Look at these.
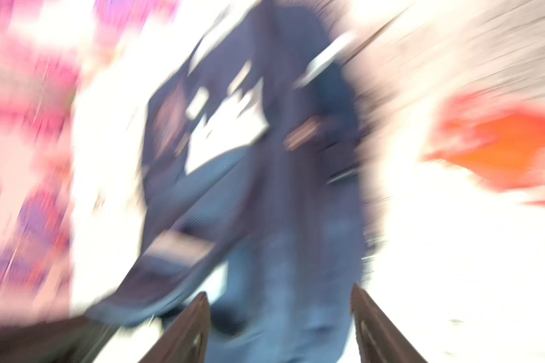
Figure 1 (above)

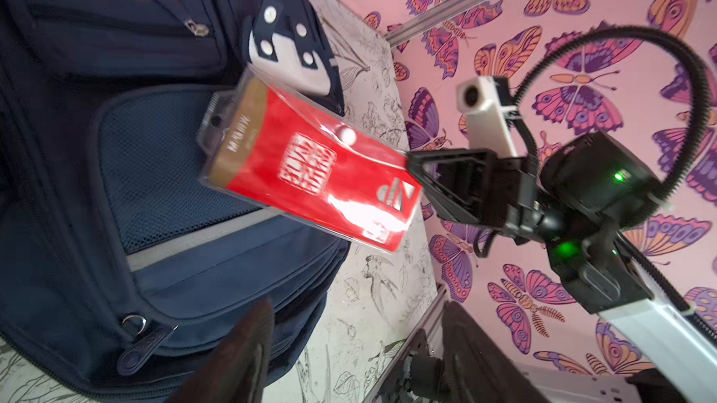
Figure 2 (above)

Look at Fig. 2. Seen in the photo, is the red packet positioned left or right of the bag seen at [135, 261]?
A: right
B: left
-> A
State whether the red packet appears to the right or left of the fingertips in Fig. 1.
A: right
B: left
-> A
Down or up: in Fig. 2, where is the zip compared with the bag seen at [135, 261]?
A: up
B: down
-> A
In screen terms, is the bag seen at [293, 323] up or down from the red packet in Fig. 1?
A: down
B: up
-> A
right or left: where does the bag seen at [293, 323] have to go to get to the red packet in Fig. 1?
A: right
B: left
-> A
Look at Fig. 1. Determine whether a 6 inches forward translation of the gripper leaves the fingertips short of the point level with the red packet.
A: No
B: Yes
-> A
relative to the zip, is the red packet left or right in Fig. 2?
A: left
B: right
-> B
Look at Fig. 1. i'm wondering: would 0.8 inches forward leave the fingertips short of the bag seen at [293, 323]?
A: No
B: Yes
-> B
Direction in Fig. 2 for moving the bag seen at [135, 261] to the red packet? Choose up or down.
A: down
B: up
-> B
